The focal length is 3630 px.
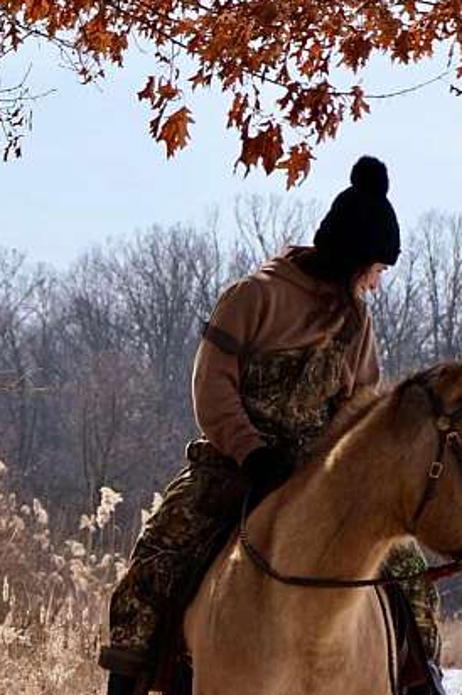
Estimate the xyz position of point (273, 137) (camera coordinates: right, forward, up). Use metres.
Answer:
(0.15, 12.90, 0.74)

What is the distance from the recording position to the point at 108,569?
2886 centimetres

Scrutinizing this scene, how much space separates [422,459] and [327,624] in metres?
0.73

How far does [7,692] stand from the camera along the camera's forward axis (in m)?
21.0

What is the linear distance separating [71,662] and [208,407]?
1106 cm

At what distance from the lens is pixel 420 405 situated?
11338 millimetres

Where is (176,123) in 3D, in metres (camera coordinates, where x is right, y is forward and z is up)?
(-0.19, 12.82, 0.79)

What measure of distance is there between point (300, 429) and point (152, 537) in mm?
688

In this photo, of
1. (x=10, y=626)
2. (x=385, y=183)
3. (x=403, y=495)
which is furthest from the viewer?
(x=10, y=626)

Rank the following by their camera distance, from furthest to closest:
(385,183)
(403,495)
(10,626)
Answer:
(10,626) > (385,183) > (403,495)

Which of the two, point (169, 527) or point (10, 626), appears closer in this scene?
point (169, 527)

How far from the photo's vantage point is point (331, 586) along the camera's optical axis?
11.5 m

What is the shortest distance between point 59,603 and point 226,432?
14168mm

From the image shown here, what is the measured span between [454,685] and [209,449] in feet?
122

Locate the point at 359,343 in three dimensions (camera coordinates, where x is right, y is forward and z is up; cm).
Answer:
(47, 1331, 2)

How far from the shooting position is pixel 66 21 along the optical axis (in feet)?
42.3

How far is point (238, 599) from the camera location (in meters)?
11.9

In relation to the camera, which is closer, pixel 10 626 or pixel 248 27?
pixel 248 27

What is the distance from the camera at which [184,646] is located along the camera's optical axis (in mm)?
12882

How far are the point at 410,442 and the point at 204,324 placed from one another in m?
2.26

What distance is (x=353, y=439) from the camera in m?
11.6

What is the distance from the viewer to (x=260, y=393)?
507 inches

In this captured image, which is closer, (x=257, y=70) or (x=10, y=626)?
(x=257, y=70)
